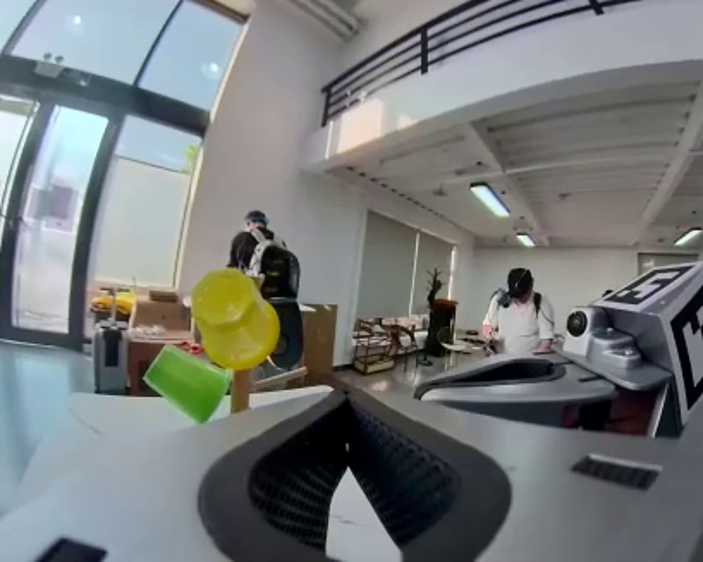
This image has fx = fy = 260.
A string stretched from the point at <112, 226> to the point at <506, 256> would measure 22.3 ft.
The camera is separated from the point at <112, 226> by 6.4 ft.
The real-world distance between the point at <434, 327> and the point at <361, 181> is approximately 9.7 ft.
A straight line from the point at <179, 198> to the point at <222, 306> would be 9.7 ft long.
As for the point at <434, 327> and the point at <361, 181>, the farther away is the point at <434, 327>.
Relative to the point at <222, 306>, the point at <179, 198> is further back by 7.2 ft.
Checking the point at <506, 256> against the point at <270, 133>, the farther from the camera turns out to be the point at <506, 256>.
